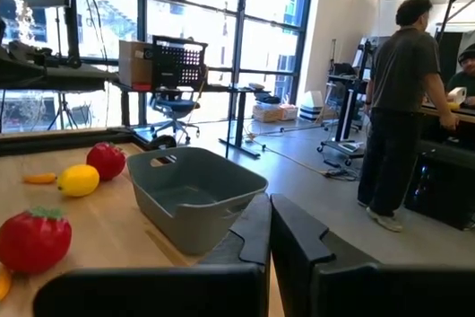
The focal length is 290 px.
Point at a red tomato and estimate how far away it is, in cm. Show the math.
Location: (32, 240)
Opposite edges: (33, 209), (33, 273)
Apparent size = 273 - 209 = 64 px
True size ≈ 6.5 cm
Distance = focal length * true size / apparent size = 290 * 6.5 / 64 = 29.5 cm
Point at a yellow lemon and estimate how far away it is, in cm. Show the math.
Location: (78, 179)
Opposite edges: (78, 165), (78, 196)
Apparent size = 196 - 165 = 31 px
True size ≈ 4.9 cm
Distance = focal length * true size / apparent size = 290 * 4.9 / 31 = 45.8 cm
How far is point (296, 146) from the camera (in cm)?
418.7
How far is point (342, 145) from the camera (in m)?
4.02
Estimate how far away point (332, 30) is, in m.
5.39
